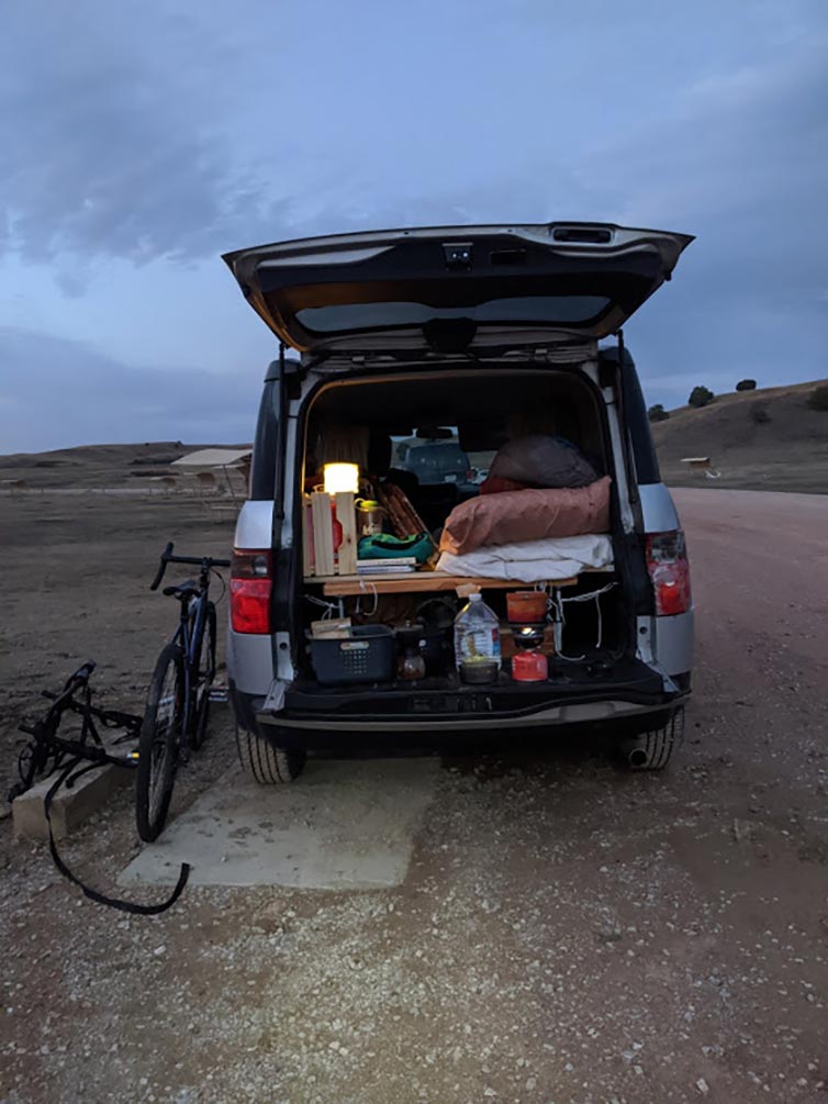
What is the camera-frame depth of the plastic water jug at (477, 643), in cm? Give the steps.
Opposite edges: (474, 593), (479, 683)
Real size parallel to the image plane ≈ 40.9 cm
Size in pixels = √((479 - 474)² + (683 - 593)²) = 90 px
Focal length ≈ 870 px
Depth = focal length × real size / size in pixels = 870 × 40.9 / 90 = 395.4 cm
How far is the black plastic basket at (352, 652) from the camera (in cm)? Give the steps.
Opposite edges: (309, 655), (396, 655)
Real size parallel to the image plane ≈ 37.3 cm
Size in pixels = 396 - 309 = 87 px
Depth = focal length × real size / size in pixels = 870 × 37.3 / 87 = 373.0 cm
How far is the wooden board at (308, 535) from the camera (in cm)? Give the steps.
Opposite edges: (306, 494), (309, 577)
Real size parallel to the image plane ≈ 39.4 cm
Size in pixels = √((309 - 306)² + (577 - 494)²) = 83 px
Depth = focal length × real size / size in pixels = 870 × 39.4 / 83 = 413.0 cm
